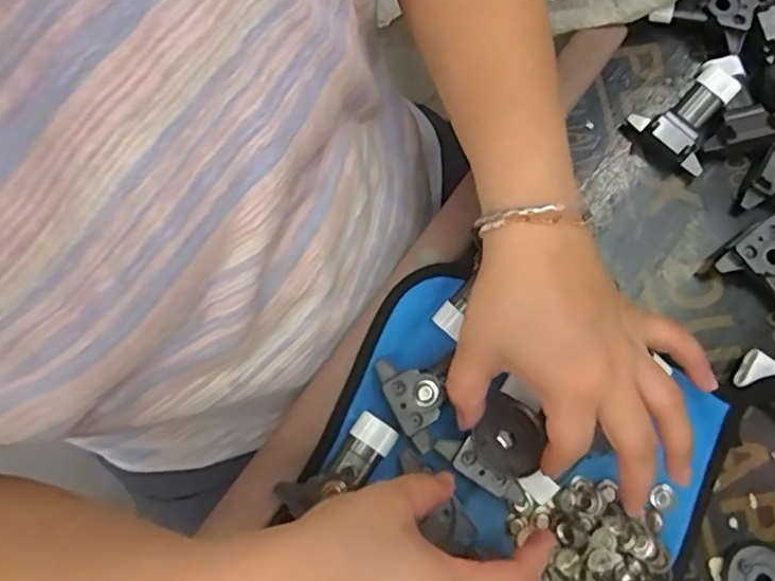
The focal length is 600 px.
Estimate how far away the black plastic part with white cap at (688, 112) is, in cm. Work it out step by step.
Opposite edges: (726, 55), (671, 167)
Physical size ≈ 8.2 cm
Size in the image = √((726 - 671)² + (167 - 55)²) = 125 px
Distance from the camera = focal length · physical size / size in the image = 600 · 8.2 / 125 = 39.4 cm
